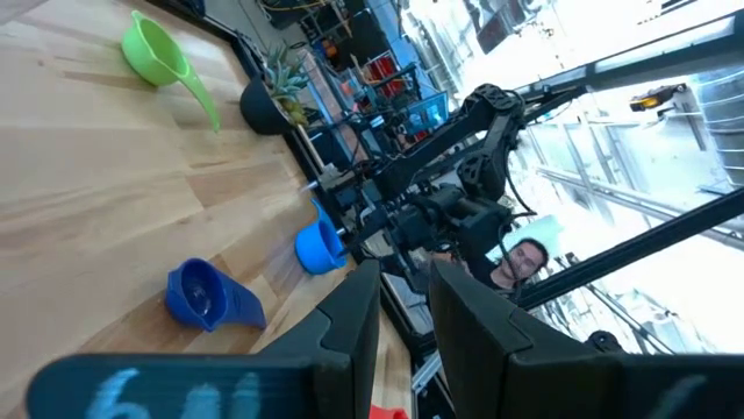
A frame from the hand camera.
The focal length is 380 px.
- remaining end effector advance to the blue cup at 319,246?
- 382 mm.
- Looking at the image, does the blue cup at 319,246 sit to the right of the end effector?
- No.
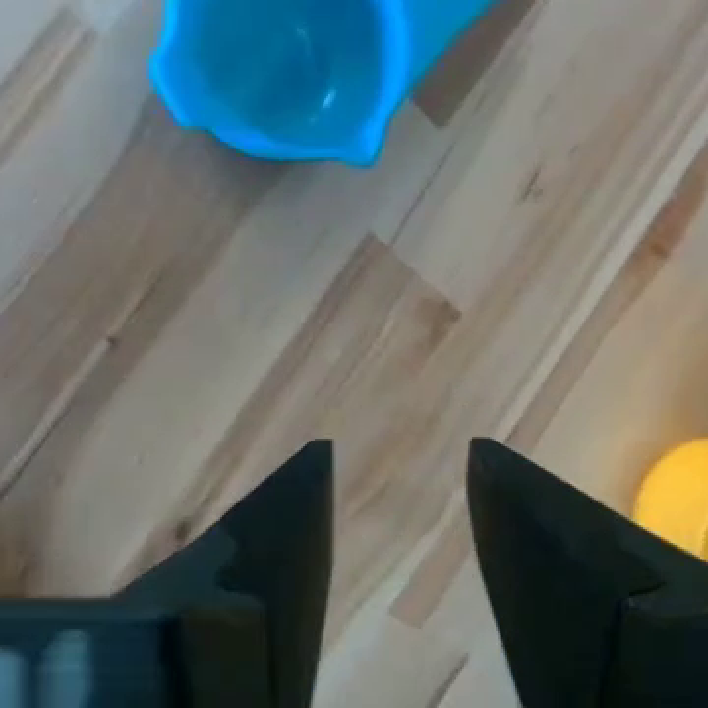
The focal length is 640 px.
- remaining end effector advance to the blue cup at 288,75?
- 95 mm.
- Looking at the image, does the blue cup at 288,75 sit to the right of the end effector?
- No.
